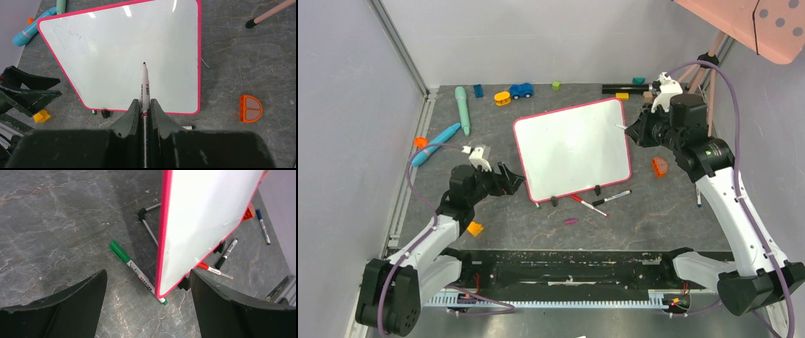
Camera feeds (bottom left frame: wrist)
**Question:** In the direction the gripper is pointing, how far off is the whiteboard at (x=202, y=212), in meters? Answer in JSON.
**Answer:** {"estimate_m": 0.091}

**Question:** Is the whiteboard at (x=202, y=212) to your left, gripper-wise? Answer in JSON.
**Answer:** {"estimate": false}

